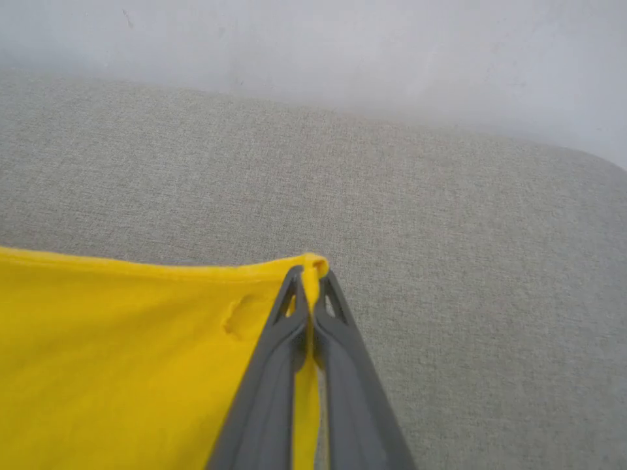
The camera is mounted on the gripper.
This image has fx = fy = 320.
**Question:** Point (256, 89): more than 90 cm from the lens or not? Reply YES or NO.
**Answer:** NO

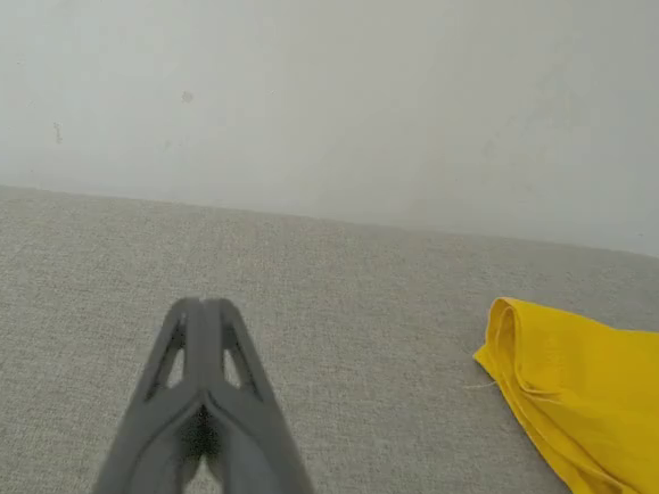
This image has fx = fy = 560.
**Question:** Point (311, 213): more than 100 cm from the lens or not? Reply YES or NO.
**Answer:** NO

